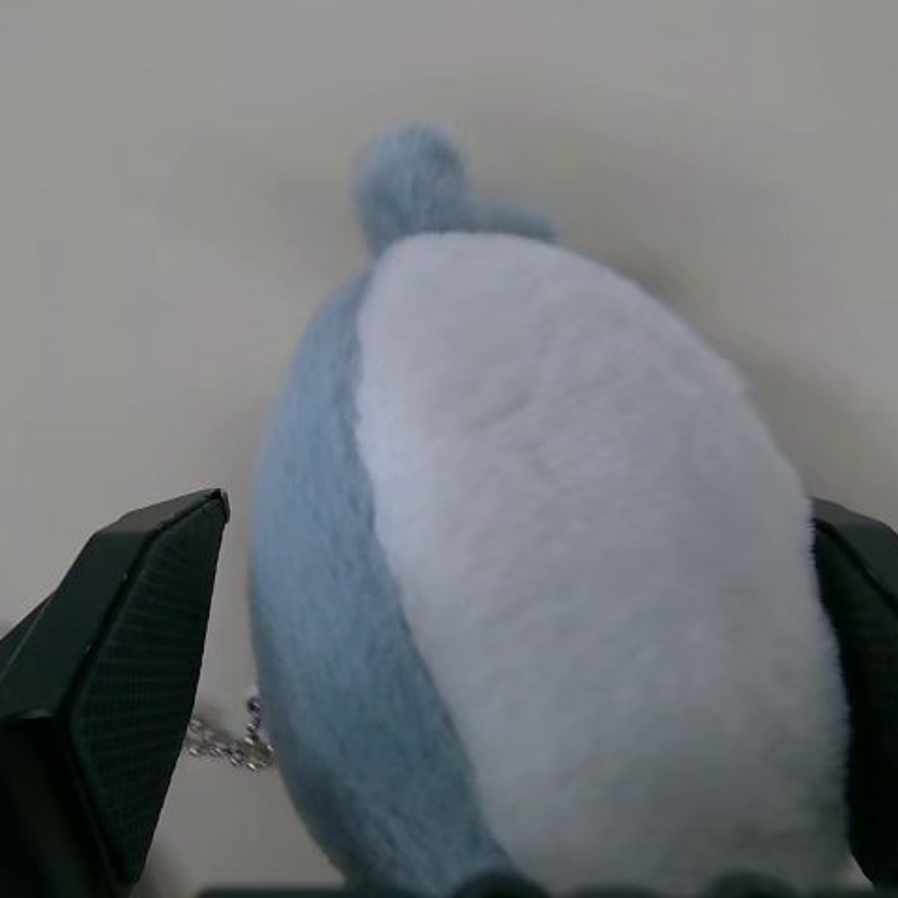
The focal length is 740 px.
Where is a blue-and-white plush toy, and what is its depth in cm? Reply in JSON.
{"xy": [549, 650], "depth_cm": 6.3}
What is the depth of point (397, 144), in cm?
9.5
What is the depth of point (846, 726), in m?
0.070
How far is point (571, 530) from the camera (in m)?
0.066
